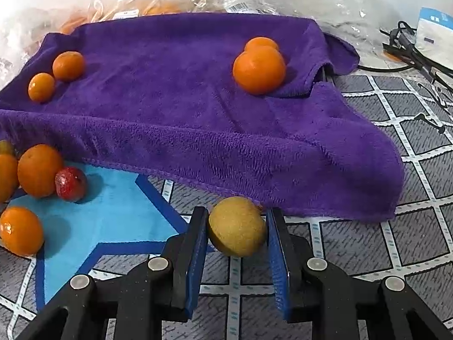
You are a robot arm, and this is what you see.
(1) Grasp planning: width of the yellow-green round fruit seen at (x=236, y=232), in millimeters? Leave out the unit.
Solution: 25
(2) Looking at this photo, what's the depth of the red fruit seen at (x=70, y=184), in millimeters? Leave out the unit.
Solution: 138
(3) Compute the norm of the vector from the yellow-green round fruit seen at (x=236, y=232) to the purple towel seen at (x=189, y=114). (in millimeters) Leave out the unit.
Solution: 116
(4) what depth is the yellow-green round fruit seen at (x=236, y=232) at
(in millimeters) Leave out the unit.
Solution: 103
